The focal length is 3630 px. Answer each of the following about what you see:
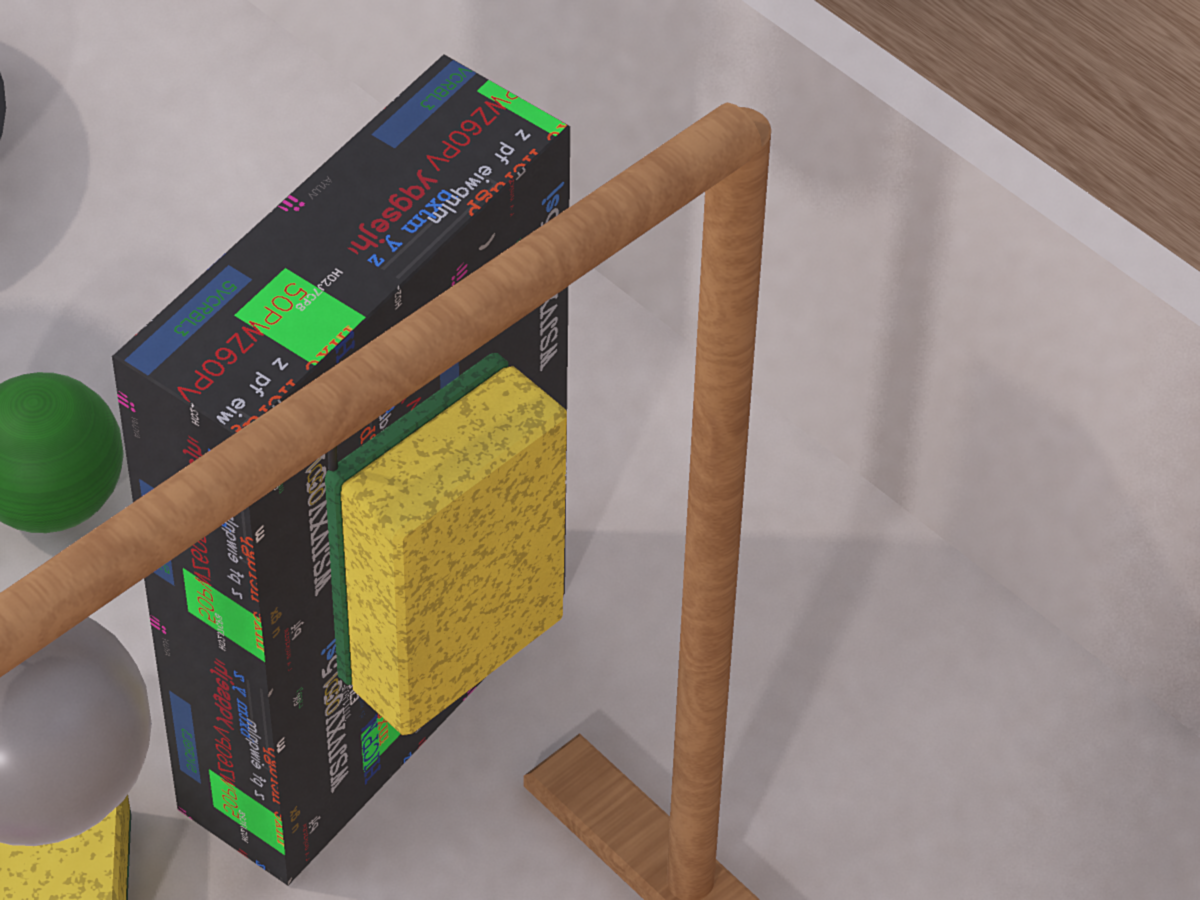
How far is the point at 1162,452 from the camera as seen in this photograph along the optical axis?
1.370 meters

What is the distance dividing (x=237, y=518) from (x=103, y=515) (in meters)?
0.306

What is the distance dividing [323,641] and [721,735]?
5.87 inches

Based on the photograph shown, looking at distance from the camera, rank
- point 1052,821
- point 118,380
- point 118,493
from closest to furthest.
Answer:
1. point 118,380
2. point 1052,821
3. point 118,493

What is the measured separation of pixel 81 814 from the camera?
3.211 feet

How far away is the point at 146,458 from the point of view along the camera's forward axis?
1.247 m

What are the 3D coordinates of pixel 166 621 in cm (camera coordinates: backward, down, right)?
(-132.5, 6.3, -15.8)

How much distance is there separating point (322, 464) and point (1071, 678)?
0.379m

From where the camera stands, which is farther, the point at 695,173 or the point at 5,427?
the point at 5,427

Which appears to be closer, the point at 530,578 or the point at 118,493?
the point at 530,578

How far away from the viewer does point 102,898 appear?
4.490ft

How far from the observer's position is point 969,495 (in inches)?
58.63

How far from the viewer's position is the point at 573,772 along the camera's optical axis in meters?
1.437

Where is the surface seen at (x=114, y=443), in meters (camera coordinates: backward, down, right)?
(-1.493, -0.003, -0.199)

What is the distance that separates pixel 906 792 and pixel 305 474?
12.90 inches

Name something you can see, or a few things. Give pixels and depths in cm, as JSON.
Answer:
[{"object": "ball", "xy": [55, 452], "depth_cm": 147.2}]

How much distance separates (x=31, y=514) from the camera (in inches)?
58.35

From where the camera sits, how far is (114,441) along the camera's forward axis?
4.898 ft
